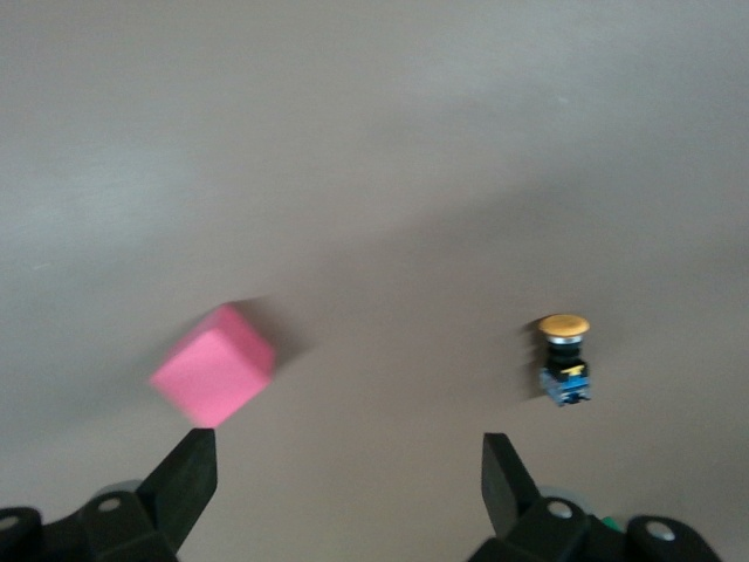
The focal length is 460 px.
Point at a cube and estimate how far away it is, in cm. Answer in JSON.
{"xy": [219, 365], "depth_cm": 32.3}
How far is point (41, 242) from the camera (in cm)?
33.8
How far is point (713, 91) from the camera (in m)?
0.387
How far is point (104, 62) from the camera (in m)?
0.313
